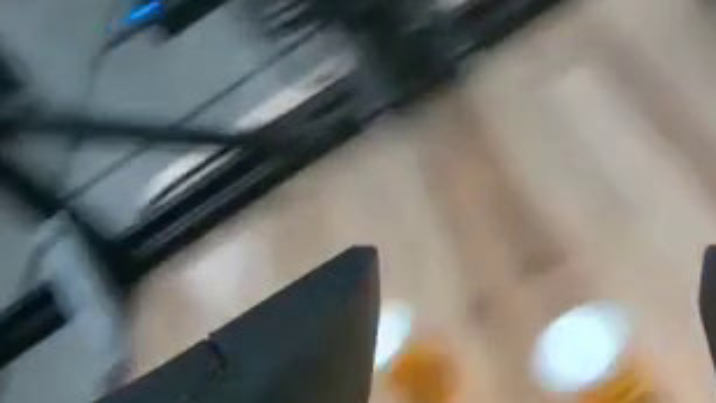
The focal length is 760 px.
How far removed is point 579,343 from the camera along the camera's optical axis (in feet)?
1.24

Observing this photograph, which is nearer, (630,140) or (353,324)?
(353,324)

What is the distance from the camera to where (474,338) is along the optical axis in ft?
1.67

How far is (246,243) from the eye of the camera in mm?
751

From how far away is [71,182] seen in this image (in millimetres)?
841

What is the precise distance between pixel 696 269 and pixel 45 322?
680 mm

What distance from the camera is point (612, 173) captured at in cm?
52.4

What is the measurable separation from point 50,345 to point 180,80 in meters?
1.96

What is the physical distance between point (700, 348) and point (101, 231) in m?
0.60

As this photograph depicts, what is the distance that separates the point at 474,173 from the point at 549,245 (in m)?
0.12

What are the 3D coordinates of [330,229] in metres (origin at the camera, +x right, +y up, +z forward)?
(-0.021, -0.024, 0.684)

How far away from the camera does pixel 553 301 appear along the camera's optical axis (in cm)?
48.6

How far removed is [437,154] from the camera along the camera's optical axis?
2.171 ft

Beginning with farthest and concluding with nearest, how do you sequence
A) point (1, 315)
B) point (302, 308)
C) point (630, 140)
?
point (1, 315) → point (630, 140) → point (302, 308)

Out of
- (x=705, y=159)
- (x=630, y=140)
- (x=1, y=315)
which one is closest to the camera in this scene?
(x=705, y=159)

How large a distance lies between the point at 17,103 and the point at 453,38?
0.41m

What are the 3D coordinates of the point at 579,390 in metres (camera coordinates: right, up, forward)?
(0.109, -0.093, 0.367)

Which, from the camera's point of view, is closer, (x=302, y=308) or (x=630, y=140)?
(x=302, y=308)

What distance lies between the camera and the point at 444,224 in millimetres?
597

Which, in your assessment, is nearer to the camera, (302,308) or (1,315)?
(302,308)

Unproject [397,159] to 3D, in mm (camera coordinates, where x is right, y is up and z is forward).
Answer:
(38, 39, 693)

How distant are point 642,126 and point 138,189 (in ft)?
1.92

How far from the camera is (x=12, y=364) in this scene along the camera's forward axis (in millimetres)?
877
